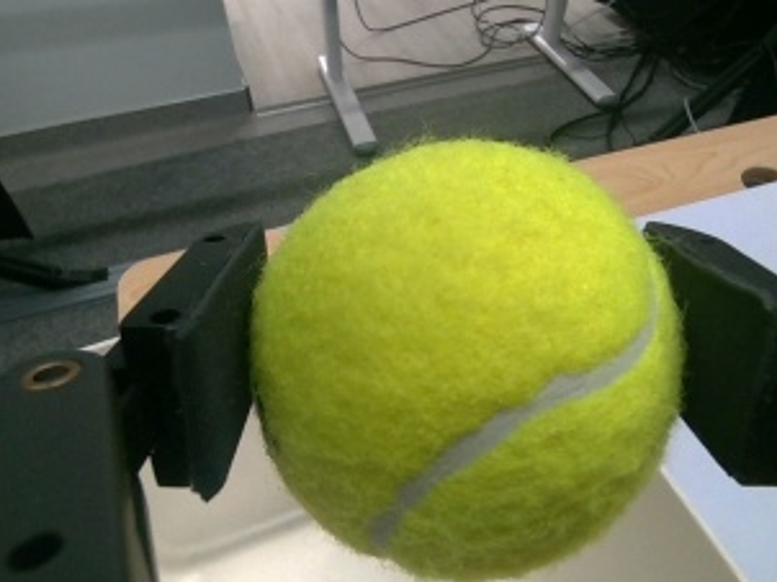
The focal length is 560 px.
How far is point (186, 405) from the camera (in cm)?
7.6
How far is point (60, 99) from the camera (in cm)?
145.2
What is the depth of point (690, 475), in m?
0.30
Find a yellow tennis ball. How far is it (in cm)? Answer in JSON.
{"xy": [464, 354], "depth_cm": 5.6}
